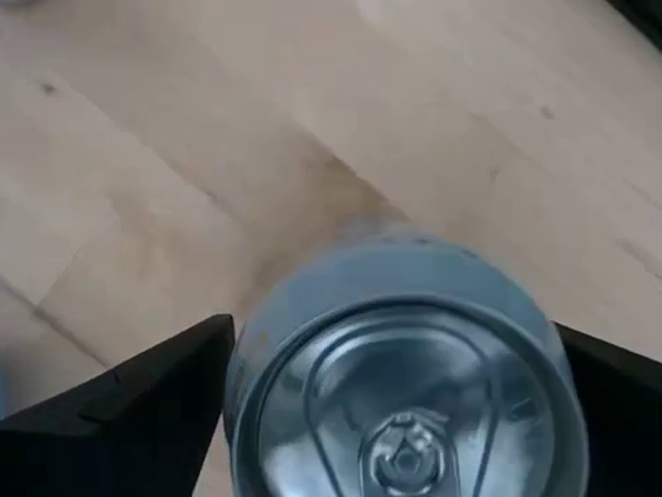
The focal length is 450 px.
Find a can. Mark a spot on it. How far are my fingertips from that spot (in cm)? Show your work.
Where the fingertips would meet: at (382, 326), depth ≈ 10.9 cm
Can: at (400, 395), depth ≈ 7.4 cm
Ahead = object depth − fingertip depth = 7.4 − 10.9 = -3.5 cm
Right of the fingertips ≈ 0.0 cm
Down from the fingertips ≈ 0.5 cm
Distance = √(ahead² + right² + down²) = √((-3.5)² + 0.0² + 0.5²) = 3.5 cm
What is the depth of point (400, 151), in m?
0.179
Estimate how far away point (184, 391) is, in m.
0.077
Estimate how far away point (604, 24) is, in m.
0.170
